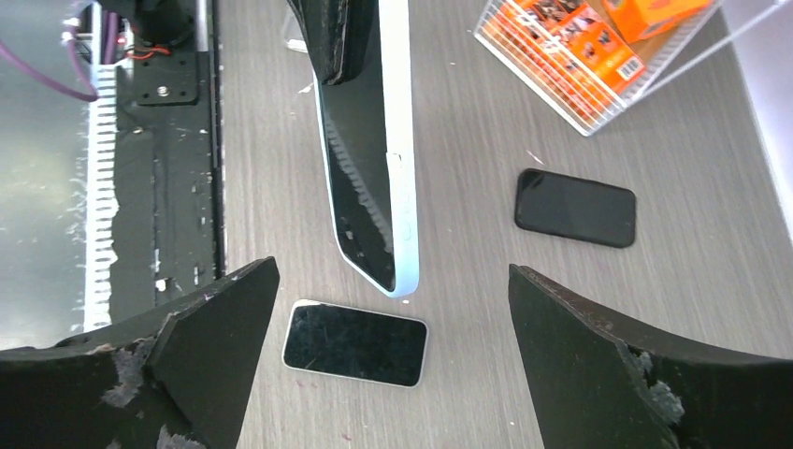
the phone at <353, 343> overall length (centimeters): 14.5
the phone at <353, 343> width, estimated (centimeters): 7.0
